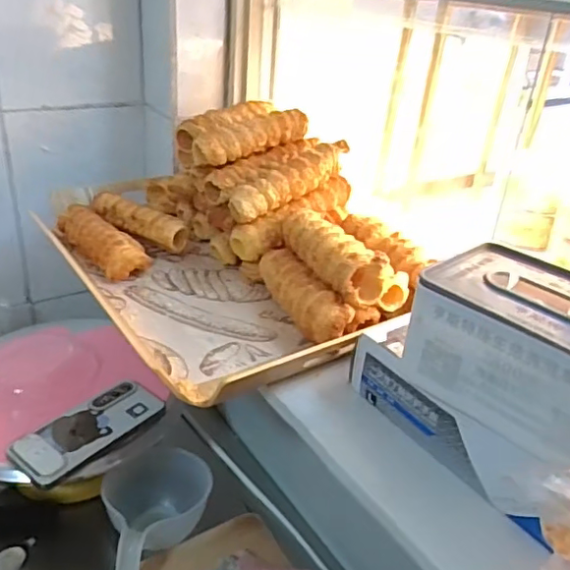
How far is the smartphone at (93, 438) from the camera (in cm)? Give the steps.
Edge pixels: (13, 475), (158, 397)
Physical span across the line of sight ≈ 18.3 cm
Span in pixels = √((158 − 13)² + (475 − 397)²) = 165 px
Focal length ≈ 580 px
Depth = focal length × physical span / span in pixels = 580 × 18.3 / 165 = 64.3 cm
